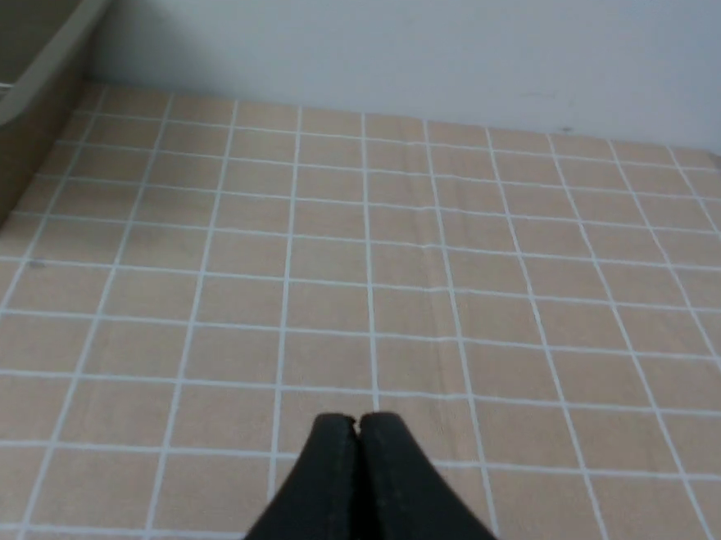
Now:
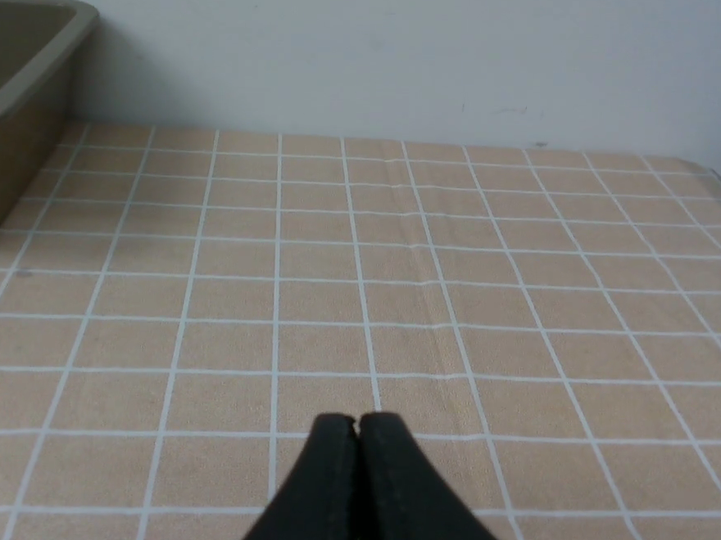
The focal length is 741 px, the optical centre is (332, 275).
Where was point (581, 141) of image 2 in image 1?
[606, 128]
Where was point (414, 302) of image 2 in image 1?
[421, 311]
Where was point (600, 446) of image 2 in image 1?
[592, 477]
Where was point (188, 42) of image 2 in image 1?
[206, 11]
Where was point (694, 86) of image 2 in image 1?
out of view
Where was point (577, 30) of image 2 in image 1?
[612, 16]
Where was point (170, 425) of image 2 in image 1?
[174, 441]
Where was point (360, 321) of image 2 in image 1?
[366, 331]
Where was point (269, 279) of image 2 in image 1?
[279, 279]
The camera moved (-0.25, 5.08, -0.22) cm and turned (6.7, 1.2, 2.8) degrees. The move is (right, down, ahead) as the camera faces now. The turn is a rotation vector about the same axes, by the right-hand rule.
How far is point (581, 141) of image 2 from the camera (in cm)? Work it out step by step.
Match in image 1: (606, 128)
Lens distortion: small
With the camera's turn undone = (606, 128) rotated by (-6.7, -1.2, -2.8) degrees = (579, 205)
Parallax in y = 205 − 141 = 64 px
Pixels from centre = 205 − 275 = -70 px
Depth = (focal length × move down − pixels from centre × move ahead) / parallax = (741 × 5.08 − (-70) × (-0.22)) / 64 = (3764.28 − 15.4) / 64 = 3748.88 / 64 = 58.6 cm
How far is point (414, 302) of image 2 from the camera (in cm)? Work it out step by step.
Match in image 1: (421, 311)
Lens distortion: small
With the camera's turn undone = (421, 311) rotated by (-6.7, -1.2, -2.8) degrees = (410, 394)
Parallax in y = 394 − 302 = 92 px
Pixels from centre = 394 − 275 = 119 px
Depth = (focal length × move down − pixels from centre × move ahead) / parallax = (741 × 5.08 − 119 × (-0.22)) / 92 = (3764.28 − (-26.18)) / 92 = 3790.46 / 92 = 41.2 cm
